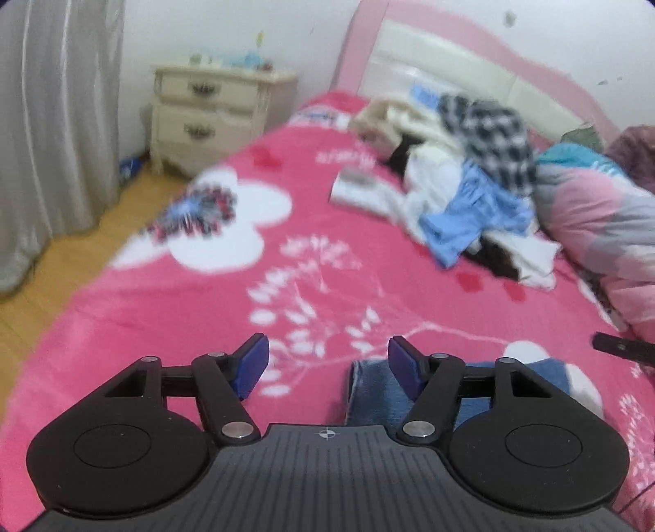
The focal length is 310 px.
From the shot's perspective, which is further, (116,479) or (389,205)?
(389,205)

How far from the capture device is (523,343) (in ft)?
1.065

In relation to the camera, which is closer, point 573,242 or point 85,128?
point 573,242

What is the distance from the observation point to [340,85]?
1.183 m

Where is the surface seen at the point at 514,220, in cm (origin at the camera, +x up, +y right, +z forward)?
(9.0, 35.4, 50.0)

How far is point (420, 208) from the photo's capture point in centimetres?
47.8

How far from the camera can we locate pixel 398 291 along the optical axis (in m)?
0.336

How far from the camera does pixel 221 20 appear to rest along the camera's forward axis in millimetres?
1028

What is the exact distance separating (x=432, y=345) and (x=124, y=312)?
28.5 centimetres

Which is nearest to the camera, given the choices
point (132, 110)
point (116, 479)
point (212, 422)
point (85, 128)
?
point (116, 479)

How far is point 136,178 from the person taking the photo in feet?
3.835

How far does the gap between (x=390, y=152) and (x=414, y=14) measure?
2.950 ft

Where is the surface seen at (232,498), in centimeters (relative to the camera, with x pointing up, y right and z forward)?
(-4.1, -1.7, 4.1)

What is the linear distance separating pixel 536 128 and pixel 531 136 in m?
0.096

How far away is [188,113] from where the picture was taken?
102.3 centimetres

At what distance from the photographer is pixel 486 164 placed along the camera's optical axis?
0.553 metres

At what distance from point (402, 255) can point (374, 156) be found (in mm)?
345

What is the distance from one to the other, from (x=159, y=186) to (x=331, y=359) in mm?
1269

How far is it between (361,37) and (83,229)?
1353mm

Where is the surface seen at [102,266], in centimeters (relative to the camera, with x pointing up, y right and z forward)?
(0.7, -73.0, 79.9)

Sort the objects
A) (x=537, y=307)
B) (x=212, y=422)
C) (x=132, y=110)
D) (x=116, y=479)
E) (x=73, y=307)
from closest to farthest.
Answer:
(x=116, y=479), (x=212, y=422), (x=73, y=307), (x=537, y=307), (x=132, y=110)

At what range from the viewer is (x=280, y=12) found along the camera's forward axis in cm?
105.4
